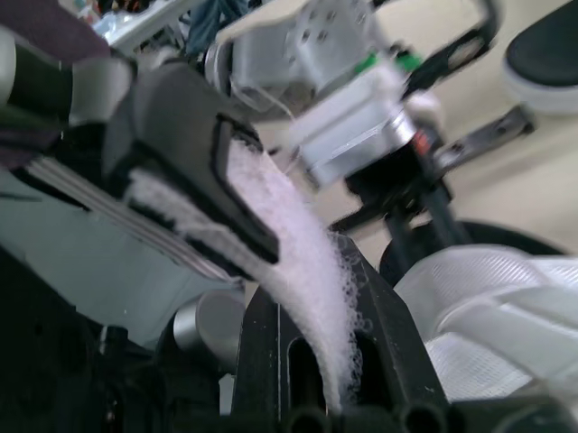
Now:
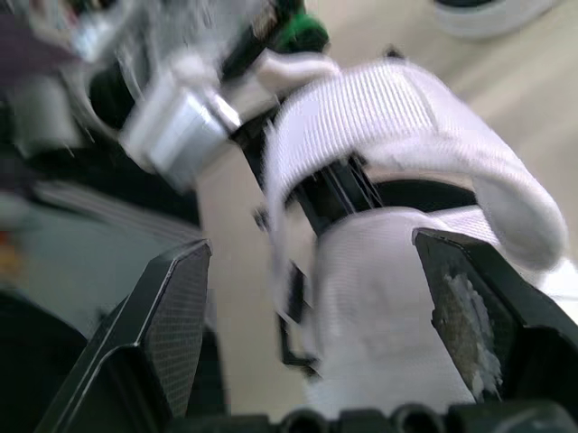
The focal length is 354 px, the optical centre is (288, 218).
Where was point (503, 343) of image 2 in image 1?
on the gripper
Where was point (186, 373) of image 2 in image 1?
on the gripper
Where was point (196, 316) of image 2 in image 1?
on the gripper
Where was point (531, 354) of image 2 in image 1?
on the gripper
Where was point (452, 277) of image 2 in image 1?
on the gripper
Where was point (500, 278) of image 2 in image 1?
on the gripper
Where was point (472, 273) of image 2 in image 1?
on the gripper
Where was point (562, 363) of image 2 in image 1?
on the gripper
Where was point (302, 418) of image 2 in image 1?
on the gripper
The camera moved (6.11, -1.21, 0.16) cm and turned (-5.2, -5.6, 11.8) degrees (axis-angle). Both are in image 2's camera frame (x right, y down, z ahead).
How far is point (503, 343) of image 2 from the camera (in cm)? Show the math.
Match in image 1: it moves with the camera, so can't triangulate
Estimated depth: about 6.3 cm
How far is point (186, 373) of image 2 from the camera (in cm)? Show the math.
Match in image 1: it moves with the camera, so can't triangulate
Estimated depth: about 7.5 cm
